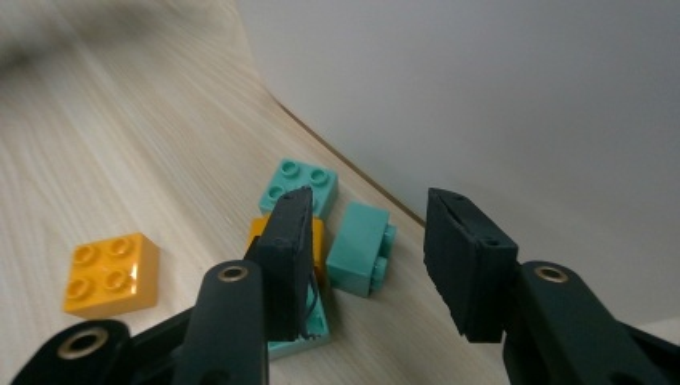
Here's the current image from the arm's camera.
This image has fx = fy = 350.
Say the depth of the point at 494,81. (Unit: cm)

9.3 cm

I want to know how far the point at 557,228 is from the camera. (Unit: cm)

11.0 cm

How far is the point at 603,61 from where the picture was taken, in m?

0.070 m

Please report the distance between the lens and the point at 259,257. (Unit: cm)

7.4 cm

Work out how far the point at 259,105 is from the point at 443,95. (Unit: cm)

15.5 cm

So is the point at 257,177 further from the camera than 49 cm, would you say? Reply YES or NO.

NO

